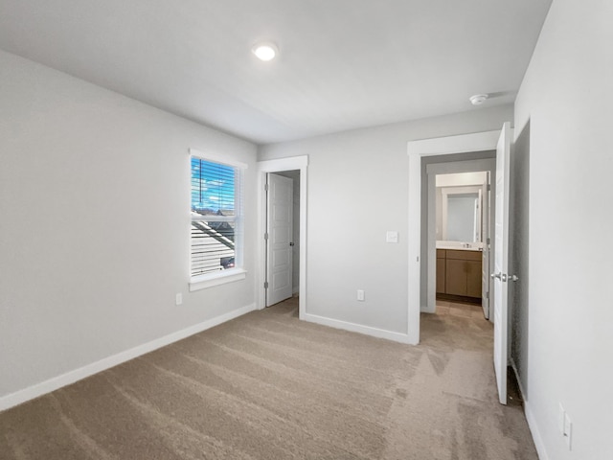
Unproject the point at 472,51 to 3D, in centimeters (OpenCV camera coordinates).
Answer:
(110, -119, 190)

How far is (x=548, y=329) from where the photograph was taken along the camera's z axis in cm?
152

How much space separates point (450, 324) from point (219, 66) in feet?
12.8

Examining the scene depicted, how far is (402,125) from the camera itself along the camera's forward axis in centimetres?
321

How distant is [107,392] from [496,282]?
129 inches

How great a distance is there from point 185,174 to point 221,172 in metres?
0.63

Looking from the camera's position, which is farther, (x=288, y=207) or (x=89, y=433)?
(x=288, y=207)

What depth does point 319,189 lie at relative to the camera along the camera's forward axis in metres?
3.75

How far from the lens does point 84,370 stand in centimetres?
238

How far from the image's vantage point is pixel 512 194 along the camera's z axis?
2.66 metres

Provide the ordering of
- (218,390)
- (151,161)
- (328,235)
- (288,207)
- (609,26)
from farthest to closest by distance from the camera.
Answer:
1. (288,207)
2. (328,235)
3. (151,161)
4. (218,390)
5. (609,26)

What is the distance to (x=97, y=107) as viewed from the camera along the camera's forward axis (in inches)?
95.4

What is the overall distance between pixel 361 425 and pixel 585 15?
2319mm

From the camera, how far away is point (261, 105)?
9.16 ft

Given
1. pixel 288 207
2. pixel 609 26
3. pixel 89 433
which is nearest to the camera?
pixel 609 26

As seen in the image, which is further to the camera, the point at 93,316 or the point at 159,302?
the point at 159,302

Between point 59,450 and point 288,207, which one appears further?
point 288,207

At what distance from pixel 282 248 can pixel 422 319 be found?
2.39 meters

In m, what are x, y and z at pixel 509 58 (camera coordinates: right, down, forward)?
(1.40, -1.18, 1.98)

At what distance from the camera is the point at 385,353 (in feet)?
9.57

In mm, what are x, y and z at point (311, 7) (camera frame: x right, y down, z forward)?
(28, -1179, 1515)

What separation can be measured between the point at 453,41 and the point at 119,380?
3.49 meters

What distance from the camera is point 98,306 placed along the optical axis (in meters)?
2.47
